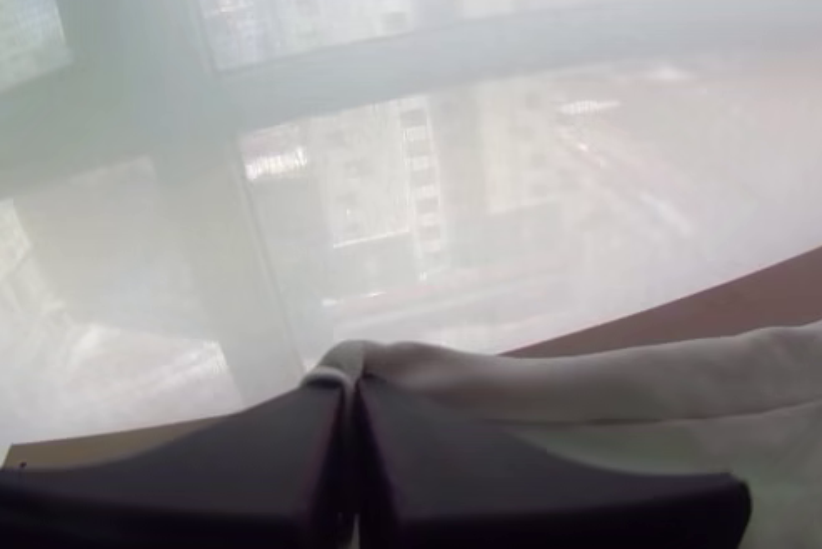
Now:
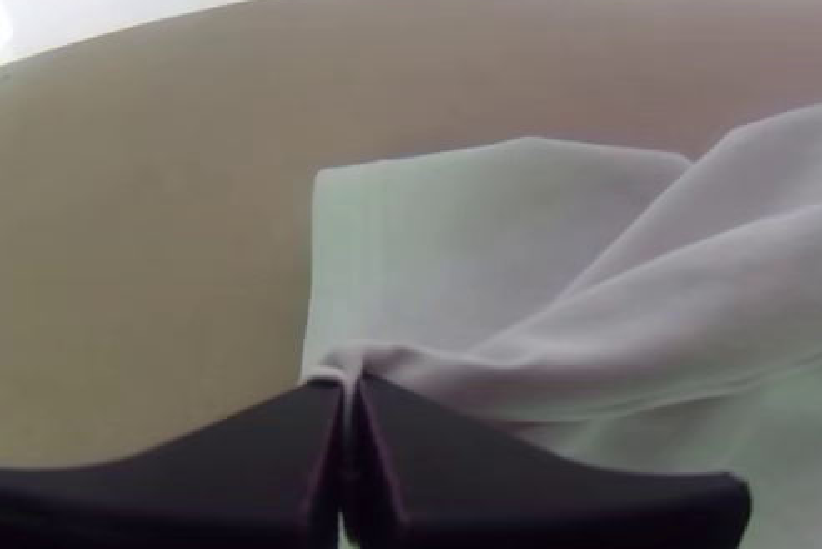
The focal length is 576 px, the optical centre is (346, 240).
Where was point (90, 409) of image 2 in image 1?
out of view
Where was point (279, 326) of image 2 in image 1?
out of view
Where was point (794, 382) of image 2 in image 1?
out of view
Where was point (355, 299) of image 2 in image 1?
out of view
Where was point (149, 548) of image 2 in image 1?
on the gripper
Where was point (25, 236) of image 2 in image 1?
out of view
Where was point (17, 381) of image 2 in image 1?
out of view
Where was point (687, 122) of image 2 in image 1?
out of view
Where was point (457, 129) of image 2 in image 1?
out of view
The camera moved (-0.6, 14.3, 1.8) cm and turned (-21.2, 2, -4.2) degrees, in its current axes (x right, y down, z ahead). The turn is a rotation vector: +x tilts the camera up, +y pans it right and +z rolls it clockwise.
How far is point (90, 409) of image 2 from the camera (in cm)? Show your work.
Same point in image 1: out of view, so can't triangulate
Depth ~ 19.1 cm
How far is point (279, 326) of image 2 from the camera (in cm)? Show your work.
Same point in image 1: out of view, so can't triangulate
Depth ~ 20.6 cm
